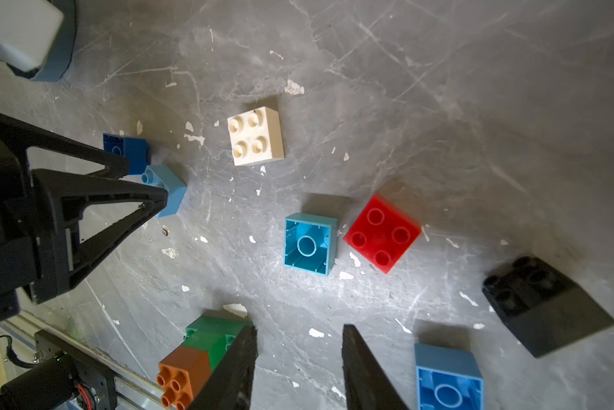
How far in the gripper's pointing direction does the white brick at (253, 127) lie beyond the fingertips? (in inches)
Something like 4 inches.

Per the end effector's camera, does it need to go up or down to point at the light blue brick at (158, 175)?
The answer is up.

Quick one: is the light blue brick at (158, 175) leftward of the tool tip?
Yes

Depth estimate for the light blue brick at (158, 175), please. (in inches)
The depth is 8 inches.

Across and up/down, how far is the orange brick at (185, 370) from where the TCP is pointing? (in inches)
Jog 3 inches left and 3 inches down.

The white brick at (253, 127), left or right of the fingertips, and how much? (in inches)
Should be 1 inch left.

